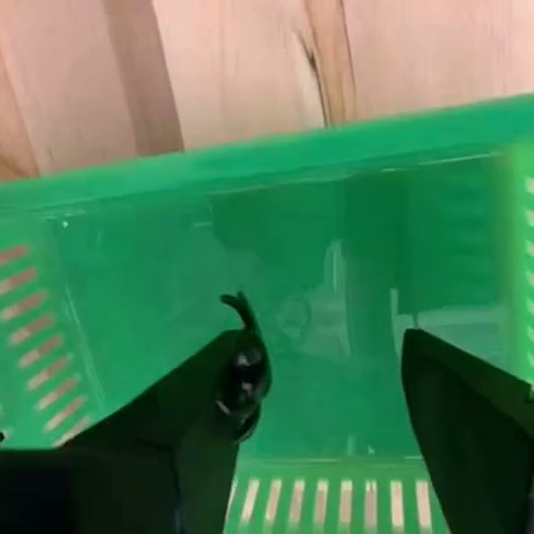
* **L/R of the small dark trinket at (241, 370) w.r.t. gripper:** Left
